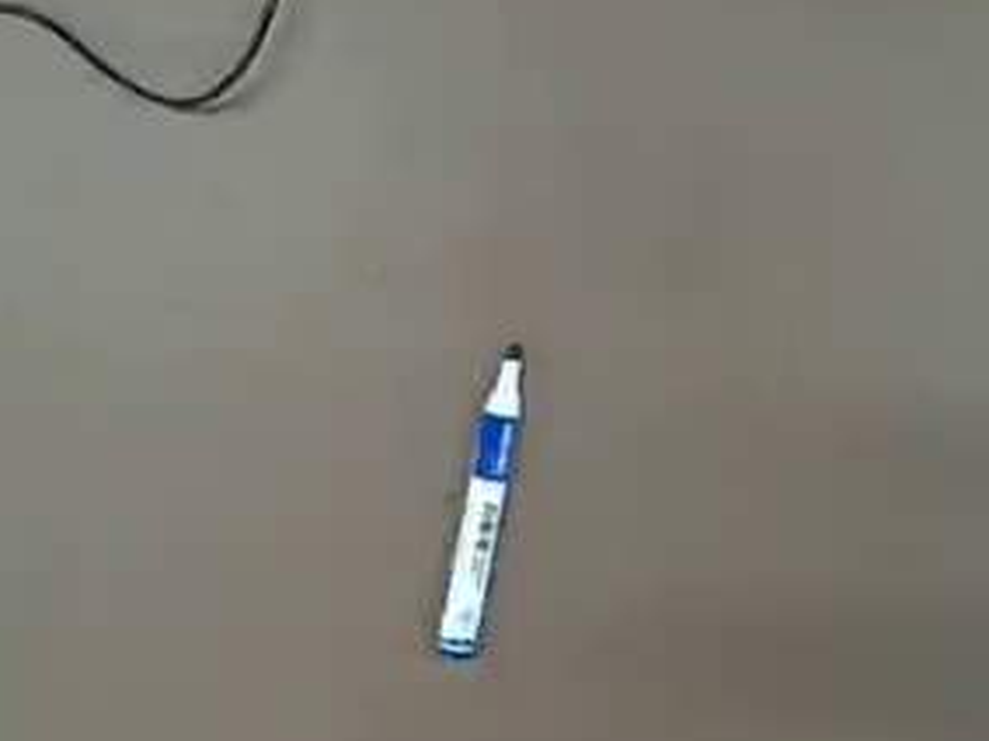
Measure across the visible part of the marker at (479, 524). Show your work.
Real size ≈ 13.3 cm
Opposite edges: (455, 655), (513, 347)
Apparent size = √((513 − 455)² + (655 − 347)²) = 313 px
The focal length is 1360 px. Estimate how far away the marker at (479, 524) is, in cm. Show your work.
Distance from the camera = focal length × real size / apparent size = 1360 × 13.3 / 313 = 57.8 cm
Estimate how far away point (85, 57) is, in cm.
56.3
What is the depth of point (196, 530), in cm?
58.8
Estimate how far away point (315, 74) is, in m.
0.56
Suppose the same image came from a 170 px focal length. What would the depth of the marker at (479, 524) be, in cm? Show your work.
Distance from the camera = focal length × real size / apparent size = 170 × 13.3 / 313 = 7.2 cm
